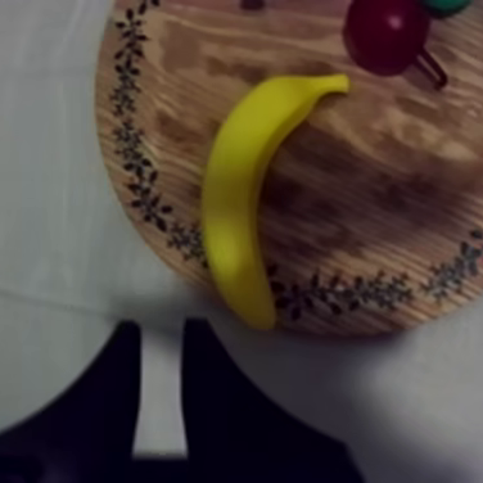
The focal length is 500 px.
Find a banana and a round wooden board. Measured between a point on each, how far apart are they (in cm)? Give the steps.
Banana: pixel (248, 193), depth ≈ 26.0 cm
Round wooden board: pixel (401, 167), depth ≈ 25.8 cm
Offset across the image ≈ 8.9 cm
Depth offset = 26.0 - 25.8 = 0.2 cm
Straight-line distance = √(offset across the image² + depth offset²) = √(8.9² + 0.2²) = 8.9 cm
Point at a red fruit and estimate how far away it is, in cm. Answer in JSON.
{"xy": [387, 34], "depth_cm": 22.6}
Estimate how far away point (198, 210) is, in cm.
29.7
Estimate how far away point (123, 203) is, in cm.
31.2
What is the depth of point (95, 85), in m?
0.322
